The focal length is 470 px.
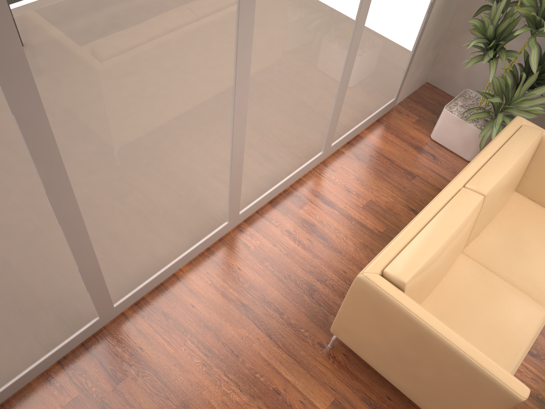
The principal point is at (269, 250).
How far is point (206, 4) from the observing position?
1831 mm

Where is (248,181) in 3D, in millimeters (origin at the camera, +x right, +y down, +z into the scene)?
(-130, -438, 3017)

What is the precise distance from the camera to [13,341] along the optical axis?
221cm

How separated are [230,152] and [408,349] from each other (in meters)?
1.40

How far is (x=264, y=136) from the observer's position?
2.80m

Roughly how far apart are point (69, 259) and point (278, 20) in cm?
148

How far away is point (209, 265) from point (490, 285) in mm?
1710

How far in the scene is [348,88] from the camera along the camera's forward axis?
328 cm

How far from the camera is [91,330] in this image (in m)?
2.68

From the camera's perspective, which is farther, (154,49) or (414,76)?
(414,76)

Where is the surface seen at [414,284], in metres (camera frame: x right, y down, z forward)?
(0.69, 0.16, 2.23)

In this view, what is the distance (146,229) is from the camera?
2.48 m

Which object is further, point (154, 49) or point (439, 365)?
point (439, 365)

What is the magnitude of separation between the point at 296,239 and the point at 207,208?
29.2 inches

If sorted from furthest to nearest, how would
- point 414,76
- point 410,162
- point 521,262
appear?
point 414,76 → point 410,162 → point 521,262

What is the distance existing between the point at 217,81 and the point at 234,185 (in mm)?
817

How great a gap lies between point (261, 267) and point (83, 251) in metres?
1.24

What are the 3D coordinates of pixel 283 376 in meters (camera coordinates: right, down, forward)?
(0.08, 0.73, 2.70)

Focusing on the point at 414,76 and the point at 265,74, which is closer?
the point at 265,74

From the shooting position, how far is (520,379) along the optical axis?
9.32 ft

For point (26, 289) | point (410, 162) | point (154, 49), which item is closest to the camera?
point (154, 49)

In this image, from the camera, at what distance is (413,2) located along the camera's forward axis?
3.22 meters

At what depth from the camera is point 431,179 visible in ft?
12.4
